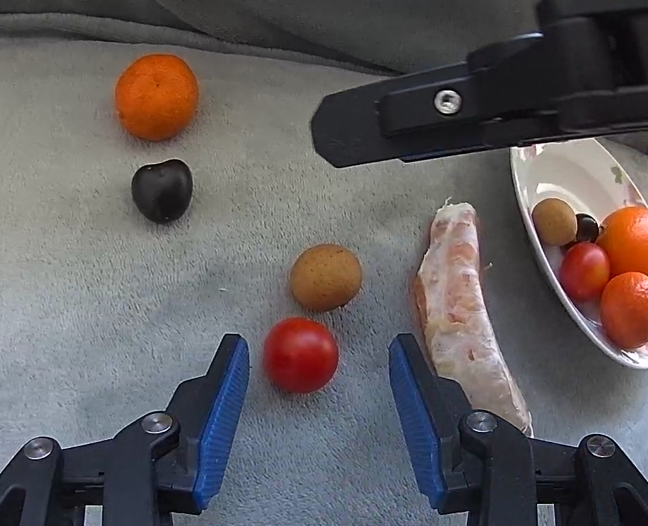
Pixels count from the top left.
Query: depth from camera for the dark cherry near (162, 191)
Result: The camera sees the dark cherry near (162, 191) at a depth of 5.6 inches.
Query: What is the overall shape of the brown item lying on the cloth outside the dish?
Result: The brown item on the cloth is roughly round.
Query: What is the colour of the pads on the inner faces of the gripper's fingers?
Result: The pads on the gripper's fingers are blue.
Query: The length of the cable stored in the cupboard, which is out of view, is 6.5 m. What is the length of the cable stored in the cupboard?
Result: The cable stored in the cupboard is 6.5 m long.
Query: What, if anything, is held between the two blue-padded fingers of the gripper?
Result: The gripper is not holding anything between its blue-padded fingers.
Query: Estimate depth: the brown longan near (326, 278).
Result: Relative to the camera, the brown longan near (326, 278) sits at a depth of 5.6 inches.
